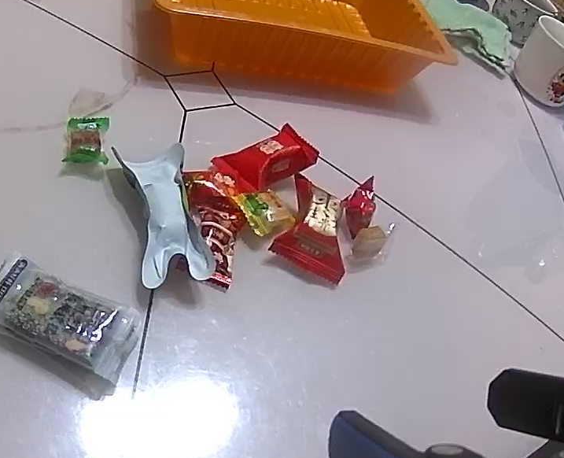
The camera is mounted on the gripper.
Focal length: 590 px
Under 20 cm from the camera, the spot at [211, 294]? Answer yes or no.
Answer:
no
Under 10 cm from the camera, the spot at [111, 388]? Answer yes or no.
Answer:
no
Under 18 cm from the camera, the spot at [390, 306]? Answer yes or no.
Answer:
no
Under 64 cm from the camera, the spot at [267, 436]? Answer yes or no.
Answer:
yes
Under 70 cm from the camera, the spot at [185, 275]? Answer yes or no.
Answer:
yes
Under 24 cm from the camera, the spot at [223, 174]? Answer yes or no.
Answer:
no
